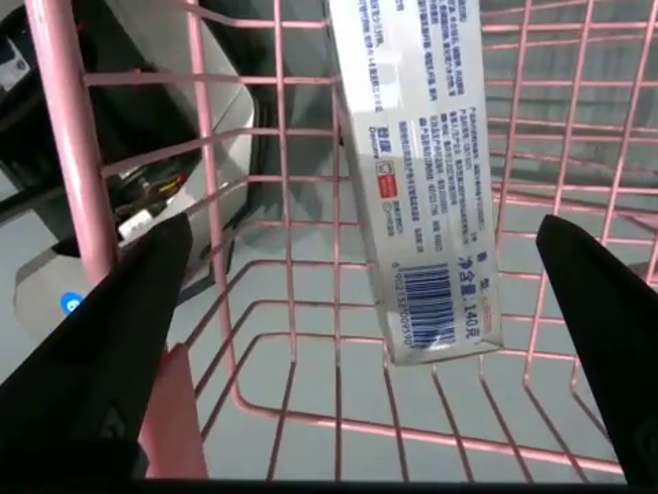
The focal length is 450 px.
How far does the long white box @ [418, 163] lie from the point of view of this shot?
13.9 centimeters
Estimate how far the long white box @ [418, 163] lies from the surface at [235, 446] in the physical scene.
116.1 centimeters
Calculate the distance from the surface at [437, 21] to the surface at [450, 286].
8.3 centimeters
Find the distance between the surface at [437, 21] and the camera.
12.6 centimeters
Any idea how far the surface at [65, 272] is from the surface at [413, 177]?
76.8 centimeters
